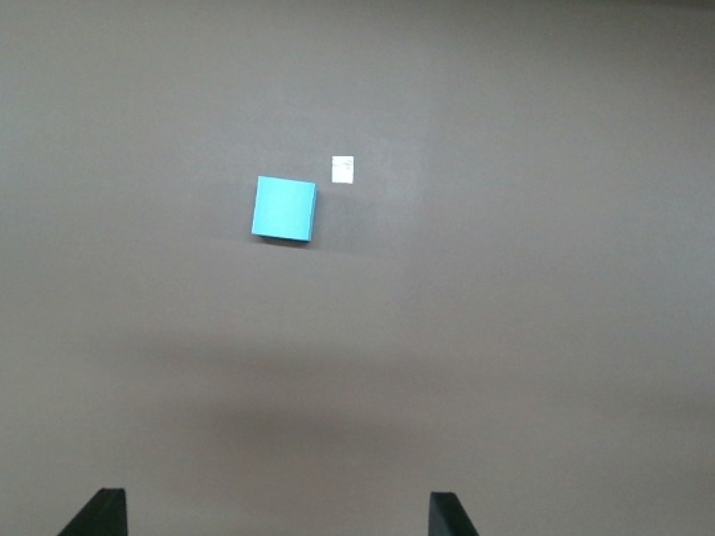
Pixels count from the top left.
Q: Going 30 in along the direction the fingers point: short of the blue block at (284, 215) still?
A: Nope
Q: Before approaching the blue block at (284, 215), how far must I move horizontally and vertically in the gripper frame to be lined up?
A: 0.9 in to the left / 5.1 in up
